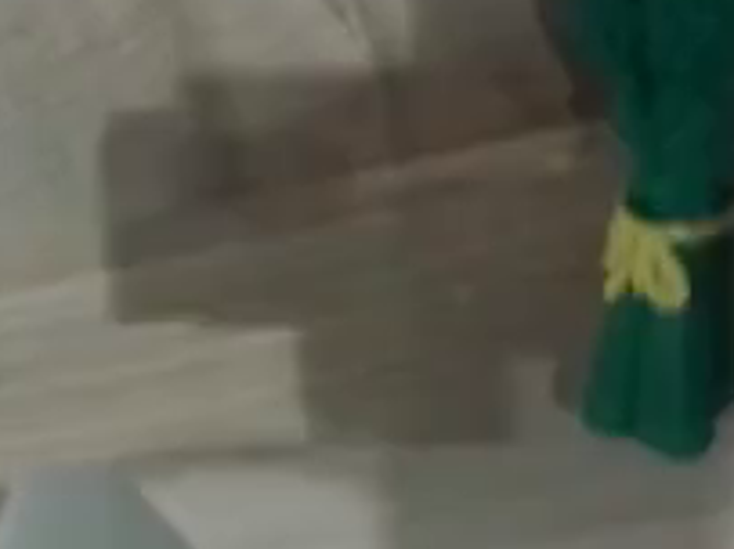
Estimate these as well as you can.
Depth to the green toy vegetable near (670,146), please. (Unit: millimetres)
Answer:
Roughly 219 mm
Range to the surface at (229,474) in millimetres?
Answer:
Roughly 253 mm
Tell me how far into the scene the surface at (536,507) sits, measured from the camera. (Unit: millimetres)
Answer:
Roughly 259 mm
Judging from the image, how far is the green toy vegetable near (670,146) from the surface at (229,474) in millimetres?
Answer:
Roughly 103 mm
the surface at (630,124) or the surface at (616,493) nearer to camera
Answer:
The surface at (630,124)
